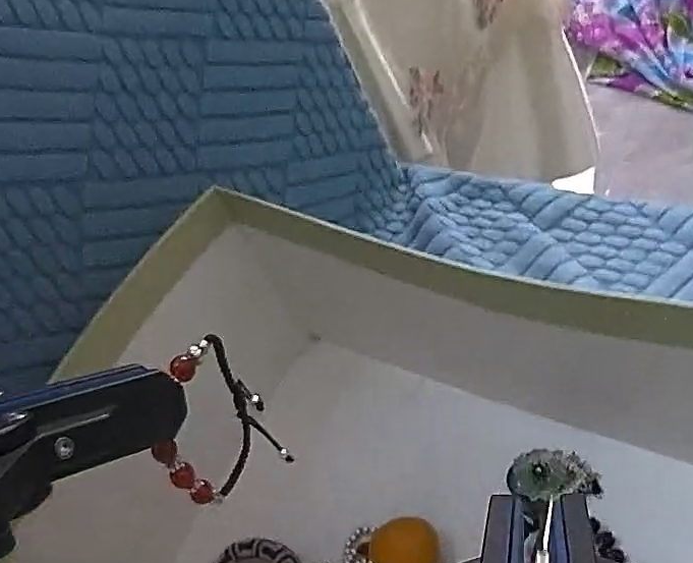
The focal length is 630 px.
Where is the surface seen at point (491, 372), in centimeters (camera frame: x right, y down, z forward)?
(5.5, 3.5, 23.2)

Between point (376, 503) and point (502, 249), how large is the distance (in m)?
0.150

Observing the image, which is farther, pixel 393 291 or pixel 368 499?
pixel 368 499

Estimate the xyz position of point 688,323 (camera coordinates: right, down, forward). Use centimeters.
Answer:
(8.6, 1.0, 14.1)

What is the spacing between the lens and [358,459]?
0.893ft

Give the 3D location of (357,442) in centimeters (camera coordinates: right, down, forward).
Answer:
(0.4, 7.2, 27.9)

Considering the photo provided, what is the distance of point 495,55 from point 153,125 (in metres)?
0.417

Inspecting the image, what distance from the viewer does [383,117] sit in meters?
0.429

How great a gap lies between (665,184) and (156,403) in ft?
2.927

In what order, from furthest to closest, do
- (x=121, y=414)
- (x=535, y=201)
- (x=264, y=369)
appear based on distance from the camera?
1. (x=535, y=201)
2. (x=264, y=369)
3. (x=121, y=414)

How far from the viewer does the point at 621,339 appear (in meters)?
0.160

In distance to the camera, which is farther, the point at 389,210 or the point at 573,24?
the point at 573,24

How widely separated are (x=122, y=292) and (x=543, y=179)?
609 millimetres

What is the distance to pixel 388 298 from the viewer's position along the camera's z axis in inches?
9.05

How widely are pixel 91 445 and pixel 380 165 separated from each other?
0.277 m

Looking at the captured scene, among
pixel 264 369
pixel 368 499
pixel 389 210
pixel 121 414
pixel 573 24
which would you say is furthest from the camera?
pixel 573 24

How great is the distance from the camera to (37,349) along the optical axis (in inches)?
9.17

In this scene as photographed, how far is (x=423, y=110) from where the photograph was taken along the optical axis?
18.71 inches

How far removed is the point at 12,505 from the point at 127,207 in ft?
0.596

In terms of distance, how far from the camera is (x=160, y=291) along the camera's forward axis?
10.12 inches

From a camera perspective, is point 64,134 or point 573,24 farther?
point 573,24

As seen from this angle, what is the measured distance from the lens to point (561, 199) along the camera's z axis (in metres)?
0.331

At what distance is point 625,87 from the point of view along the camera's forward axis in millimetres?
1017
